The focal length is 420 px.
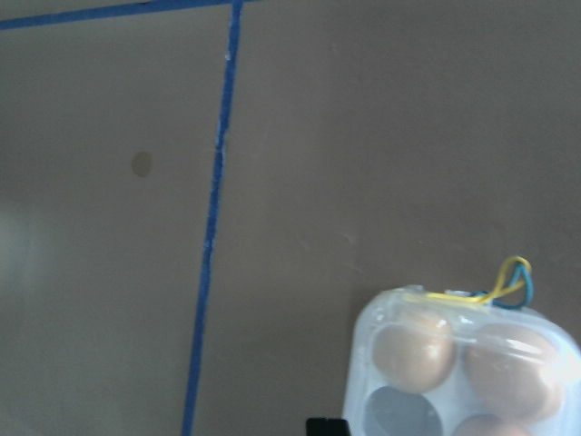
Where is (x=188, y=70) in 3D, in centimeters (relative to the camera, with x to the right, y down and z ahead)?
(-8.3, -11.7, 33.6)

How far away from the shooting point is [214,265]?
32.1cm

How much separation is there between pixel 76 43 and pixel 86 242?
18.8 centimetres

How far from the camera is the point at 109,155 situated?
1.226 feet

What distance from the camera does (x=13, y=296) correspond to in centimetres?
43.2

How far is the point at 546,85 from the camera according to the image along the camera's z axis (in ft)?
0.749

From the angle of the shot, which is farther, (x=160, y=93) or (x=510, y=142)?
(x=160, y=93)

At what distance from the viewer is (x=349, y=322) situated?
10.79 inches

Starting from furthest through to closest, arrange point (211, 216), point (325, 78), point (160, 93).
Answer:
point (160, 93), point (211, 216), point (325, 78)

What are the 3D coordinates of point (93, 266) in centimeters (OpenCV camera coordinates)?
(-18.0, 4.5, 38.1)

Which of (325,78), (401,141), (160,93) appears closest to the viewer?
(401,141)

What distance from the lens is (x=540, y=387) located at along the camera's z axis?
20.1cm

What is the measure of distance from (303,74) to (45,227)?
29.7 cm

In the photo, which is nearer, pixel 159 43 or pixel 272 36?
pixel 272 36

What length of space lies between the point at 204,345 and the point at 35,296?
0.209 metres

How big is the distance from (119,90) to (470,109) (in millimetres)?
289

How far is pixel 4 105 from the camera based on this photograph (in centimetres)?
44.4

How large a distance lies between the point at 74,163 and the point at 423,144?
31.5 centimetres

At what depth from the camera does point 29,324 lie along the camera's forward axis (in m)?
0.419

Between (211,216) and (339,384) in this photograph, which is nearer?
(339,384)

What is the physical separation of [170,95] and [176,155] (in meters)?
0.050

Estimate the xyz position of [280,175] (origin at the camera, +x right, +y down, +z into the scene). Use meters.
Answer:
(-0.008, -0.029, 0.298)

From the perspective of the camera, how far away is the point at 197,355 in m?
0.327
